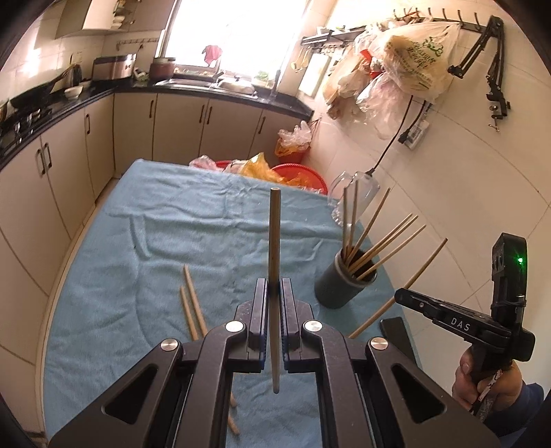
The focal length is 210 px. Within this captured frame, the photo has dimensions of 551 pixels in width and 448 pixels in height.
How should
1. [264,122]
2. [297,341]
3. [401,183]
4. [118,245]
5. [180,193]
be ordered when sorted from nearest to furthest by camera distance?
[297,341] < [118,245] < [180,193] < [401,183] < [264,122]

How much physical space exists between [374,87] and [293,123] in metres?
0.883

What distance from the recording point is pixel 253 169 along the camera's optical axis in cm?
87.1

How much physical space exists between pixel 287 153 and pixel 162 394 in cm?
133.7

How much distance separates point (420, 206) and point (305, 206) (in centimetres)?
36.4

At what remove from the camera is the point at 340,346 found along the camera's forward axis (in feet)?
0.203

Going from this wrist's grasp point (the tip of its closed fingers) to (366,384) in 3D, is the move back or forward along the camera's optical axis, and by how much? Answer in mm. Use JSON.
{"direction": "back", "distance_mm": 79}

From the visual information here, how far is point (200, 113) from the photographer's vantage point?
120.5 centimetres

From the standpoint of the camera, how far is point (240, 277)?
363 mm

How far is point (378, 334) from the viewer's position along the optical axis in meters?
0.361

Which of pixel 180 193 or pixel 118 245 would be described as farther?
pixel 180 193

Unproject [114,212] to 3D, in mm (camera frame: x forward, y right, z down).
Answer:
(348, -332, -35)

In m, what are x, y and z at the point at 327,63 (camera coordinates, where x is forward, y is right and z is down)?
(1.104, 0.373, -1.157)

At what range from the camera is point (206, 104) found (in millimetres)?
1169

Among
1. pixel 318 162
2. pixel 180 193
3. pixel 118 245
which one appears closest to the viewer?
pixel 118 245

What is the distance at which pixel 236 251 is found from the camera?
1.316ft

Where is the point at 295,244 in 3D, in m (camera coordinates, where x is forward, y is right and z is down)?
(0.469, 0.047, 0.032)

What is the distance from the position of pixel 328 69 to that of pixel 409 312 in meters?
1.476

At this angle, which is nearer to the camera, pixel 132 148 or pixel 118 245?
pixel 118 245

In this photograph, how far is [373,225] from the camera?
73.6 centimetres

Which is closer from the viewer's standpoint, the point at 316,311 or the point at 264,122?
the point at 316,311

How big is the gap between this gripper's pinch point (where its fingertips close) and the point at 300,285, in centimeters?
28.0

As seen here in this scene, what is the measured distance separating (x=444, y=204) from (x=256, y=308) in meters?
0.616

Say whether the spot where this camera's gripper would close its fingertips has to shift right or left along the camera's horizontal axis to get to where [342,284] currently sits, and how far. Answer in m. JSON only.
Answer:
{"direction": "right", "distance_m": 0.113}

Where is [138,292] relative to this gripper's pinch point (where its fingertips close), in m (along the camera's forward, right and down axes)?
(0.140, -0.211, 0.062)

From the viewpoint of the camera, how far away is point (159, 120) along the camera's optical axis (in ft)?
3.827

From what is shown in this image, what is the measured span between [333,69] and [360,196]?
0.969m
